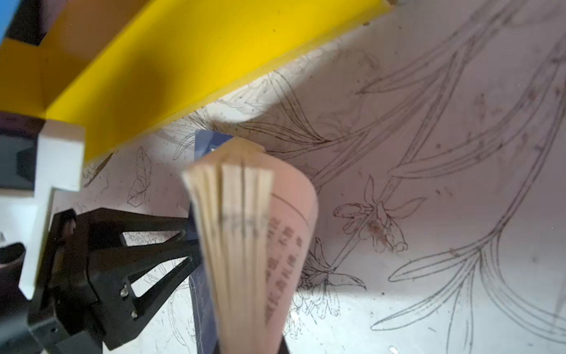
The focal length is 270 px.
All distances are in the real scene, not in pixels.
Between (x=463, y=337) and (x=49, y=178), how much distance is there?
0.217 metres

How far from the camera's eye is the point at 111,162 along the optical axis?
0.997 feet

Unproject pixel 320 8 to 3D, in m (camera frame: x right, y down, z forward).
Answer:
(0.019, -0.087, 0.157)

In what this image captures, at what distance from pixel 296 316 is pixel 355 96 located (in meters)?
0.135

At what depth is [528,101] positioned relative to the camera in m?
0.127

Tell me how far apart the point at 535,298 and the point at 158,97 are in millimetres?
266

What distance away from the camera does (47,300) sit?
0.437ft

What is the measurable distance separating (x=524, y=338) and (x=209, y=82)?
0.713 ft

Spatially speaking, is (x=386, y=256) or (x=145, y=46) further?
(x=145, y=46)

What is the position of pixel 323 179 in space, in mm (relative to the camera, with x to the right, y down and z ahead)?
(23, 2, 172)

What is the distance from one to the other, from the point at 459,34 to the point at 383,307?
0.132m

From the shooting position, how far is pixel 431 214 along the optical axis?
145 mm

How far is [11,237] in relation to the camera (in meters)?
0.132

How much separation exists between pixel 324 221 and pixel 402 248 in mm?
43

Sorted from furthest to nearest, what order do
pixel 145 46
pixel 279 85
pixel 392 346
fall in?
pixel 145 46, pixel 279 85, pixel 392 346

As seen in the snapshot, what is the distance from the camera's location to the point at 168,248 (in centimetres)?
17.9

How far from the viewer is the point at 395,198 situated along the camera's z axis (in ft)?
0.501

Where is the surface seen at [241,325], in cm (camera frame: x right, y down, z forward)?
(-1.1, 3.6, 7.0)

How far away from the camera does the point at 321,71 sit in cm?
17.0

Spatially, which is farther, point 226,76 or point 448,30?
point 226,76

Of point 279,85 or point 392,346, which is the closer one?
point 392,346

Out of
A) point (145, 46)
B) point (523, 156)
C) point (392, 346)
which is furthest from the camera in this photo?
point (145, 46)

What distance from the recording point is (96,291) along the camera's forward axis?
0.147 metres
